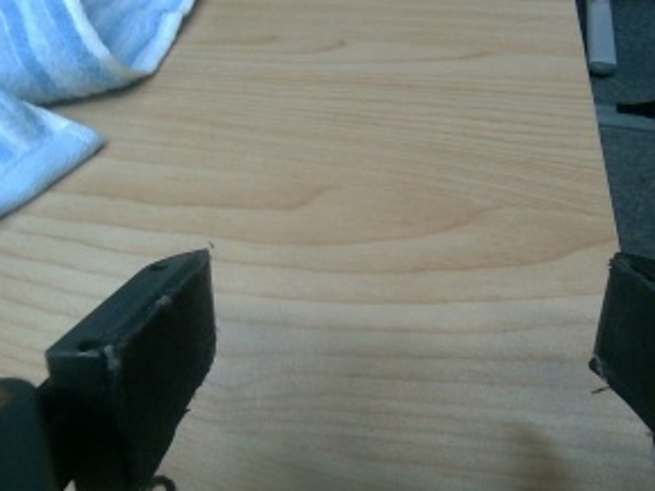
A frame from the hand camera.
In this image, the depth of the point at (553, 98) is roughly 7.7 inches.
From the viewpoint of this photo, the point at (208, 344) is 3.7 inches away.
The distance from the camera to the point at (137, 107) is 8.2 inches.
